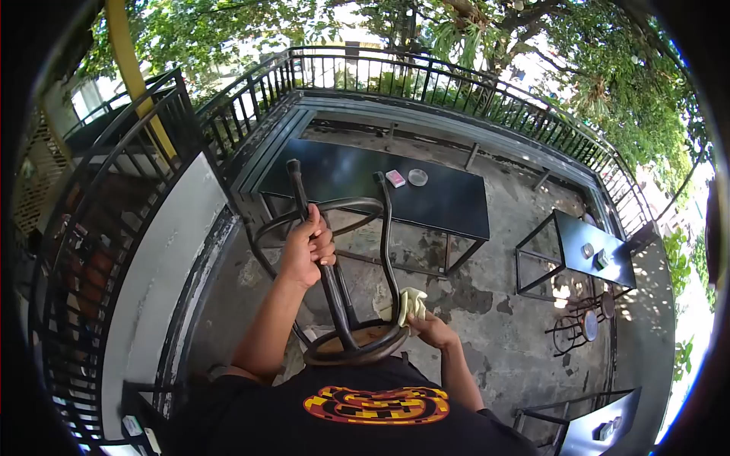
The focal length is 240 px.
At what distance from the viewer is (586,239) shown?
1201mm

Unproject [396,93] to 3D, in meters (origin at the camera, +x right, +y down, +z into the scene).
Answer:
(0.314, -1.435, 2.105)

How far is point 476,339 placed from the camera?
139.4 cm

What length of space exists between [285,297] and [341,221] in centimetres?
141.2

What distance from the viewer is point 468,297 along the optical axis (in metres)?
1.56

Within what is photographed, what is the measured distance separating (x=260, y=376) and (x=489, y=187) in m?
2.43

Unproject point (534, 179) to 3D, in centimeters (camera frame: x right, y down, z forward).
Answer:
(211.1, -67.3, 233.2)

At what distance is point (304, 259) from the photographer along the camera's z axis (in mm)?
365

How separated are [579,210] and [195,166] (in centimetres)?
376.9

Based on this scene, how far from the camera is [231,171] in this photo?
1.51 m

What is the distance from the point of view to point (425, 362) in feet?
4.36

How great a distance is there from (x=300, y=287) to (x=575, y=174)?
2.91m

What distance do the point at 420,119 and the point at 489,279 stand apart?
1.68 meters

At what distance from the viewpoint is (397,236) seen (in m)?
1.81

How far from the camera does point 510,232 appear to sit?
1887mm

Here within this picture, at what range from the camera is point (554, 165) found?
1807 millimetres

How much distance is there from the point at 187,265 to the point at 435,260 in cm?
175.6

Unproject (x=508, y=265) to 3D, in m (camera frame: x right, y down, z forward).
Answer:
(1.210, 0.283, 1.718)
